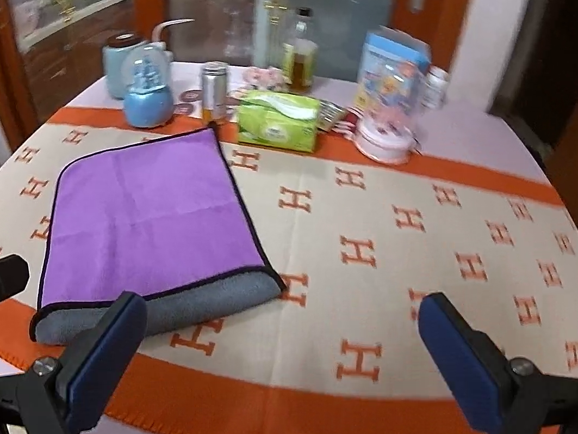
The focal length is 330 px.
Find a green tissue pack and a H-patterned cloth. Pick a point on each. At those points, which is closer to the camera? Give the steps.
Green tissue pack: pixel (273, 119), depth: about 53.8 cm
H-patterned cloth: pixel (322, 377), depth: about 30.2 cm
Compare the depths: 30.2 < 53.8
Closer: H-patterned cloth
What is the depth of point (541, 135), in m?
2.395
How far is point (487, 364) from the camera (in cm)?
7.1
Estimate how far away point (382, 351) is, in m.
0.325
